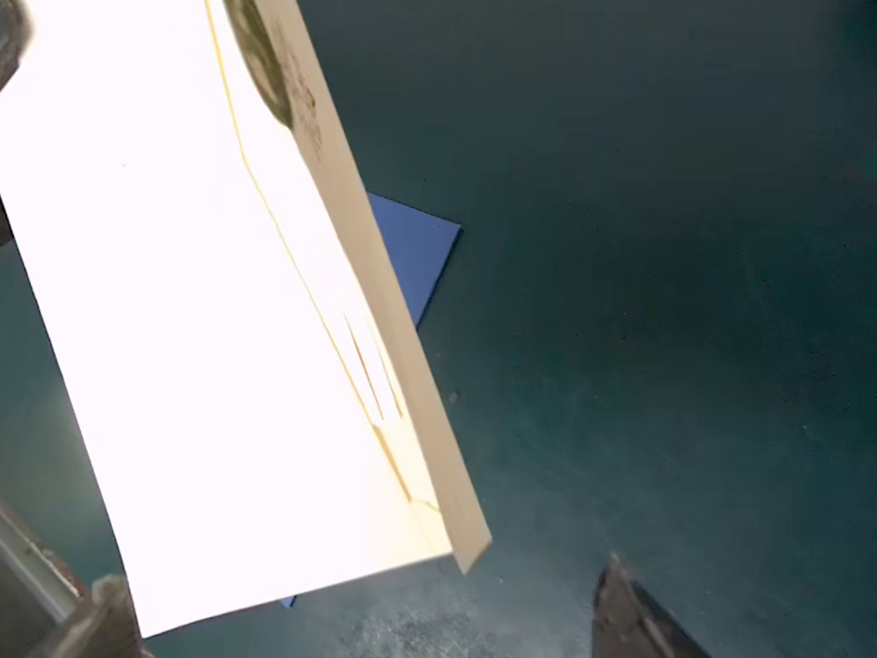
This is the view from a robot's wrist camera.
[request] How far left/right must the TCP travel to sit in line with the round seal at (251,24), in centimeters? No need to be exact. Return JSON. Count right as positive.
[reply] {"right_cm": -3}
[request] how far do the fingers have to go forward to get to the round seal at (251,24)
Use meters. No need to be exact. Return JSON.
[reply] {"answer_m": 0.10}
